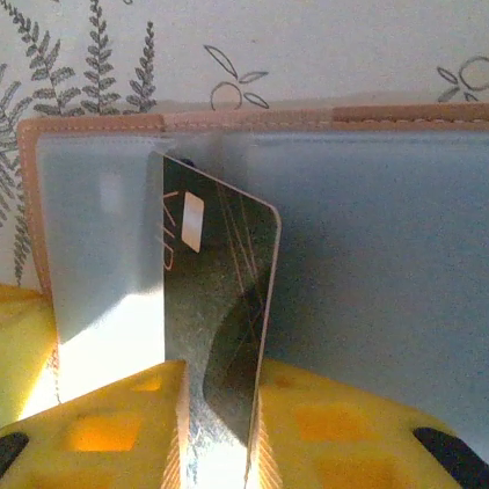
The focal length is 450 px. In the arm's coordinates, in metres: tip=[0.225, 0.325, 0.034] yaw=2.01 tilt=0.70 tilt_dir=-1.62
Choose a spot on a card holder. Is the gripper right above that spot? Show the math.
Card holder: pixel (429, 277)
Going straight down, the gripper lands at: (230, 373)
Error right in the picture ~ 0.035 m
Error up in the picture ~ 0.022 m
Picture right, in the arm's axes = (cos(yaw), sin(yaw)) = (cos(2.01), sin(2.01)) = (-0.425, 0.905)
Picture up, in the arm's axes = (-sin(yaw), cos(yaw)) = (-0.905, -0.425)
Move = error right * picture right + error up * picture up = 0.035 * (-0.425, 0.905) + 0.022 * (-0.905, -0.425) = (-0.035, 0.022) m
Goal = tip + move = (0.225, 0.325) + (-0.035, 0.022) = (0.190, 0.347) m
Distance to move = sqrt((-0.035)**2 + 0.022**2) = 0.041 m
Lined up (within 0.02 m)? 0.041 >= 0.02, so no
